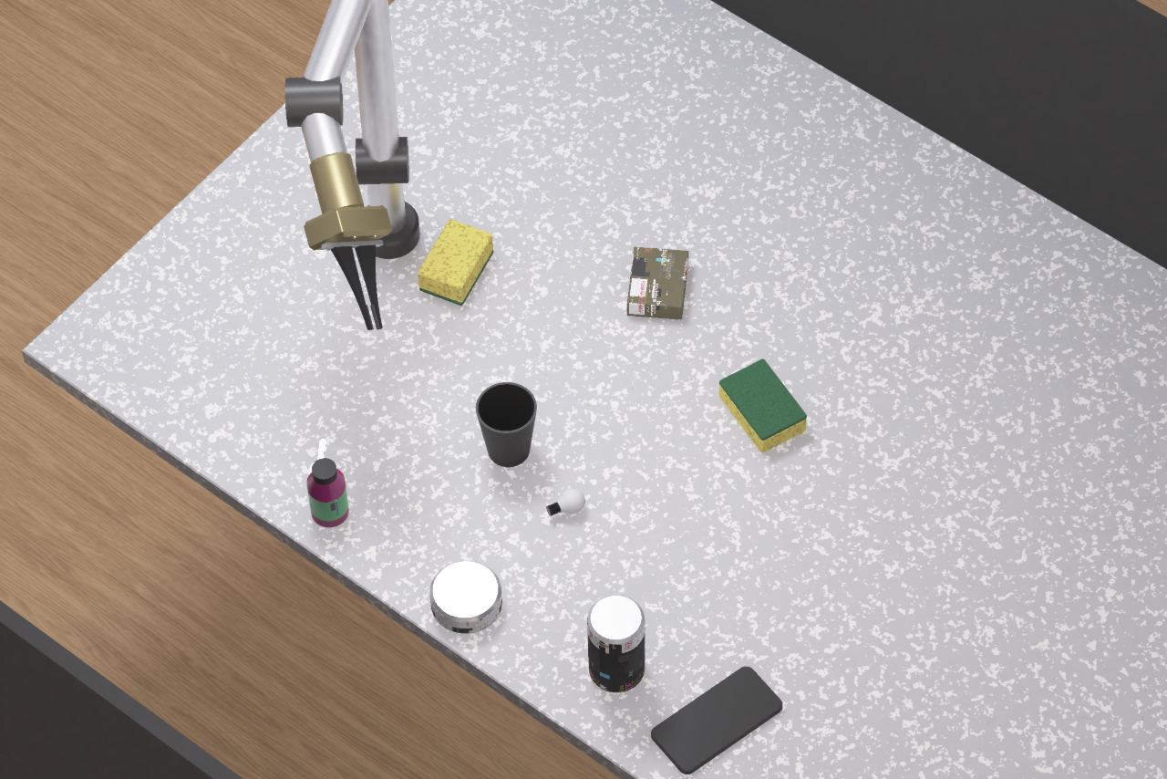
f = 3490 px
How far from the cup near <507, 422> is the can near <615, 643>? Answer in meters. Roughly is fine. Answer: 0.4 m
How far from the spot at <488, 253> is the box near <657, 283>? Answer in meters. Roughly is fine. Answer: 0.2 m
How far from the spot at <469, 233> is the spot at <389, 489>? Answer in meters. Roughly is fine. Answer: 0.4 m
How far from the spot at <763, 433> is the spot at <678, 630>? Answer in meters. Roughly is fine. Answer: 0.3 m
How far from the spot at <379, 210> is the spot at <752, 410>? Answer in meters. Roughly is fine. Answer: 0.5 m
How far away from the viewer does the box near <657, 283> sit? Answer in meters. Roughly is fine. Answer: 4.4 m
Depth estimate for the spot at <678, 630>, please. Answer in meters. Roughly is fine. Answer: 4.1 m
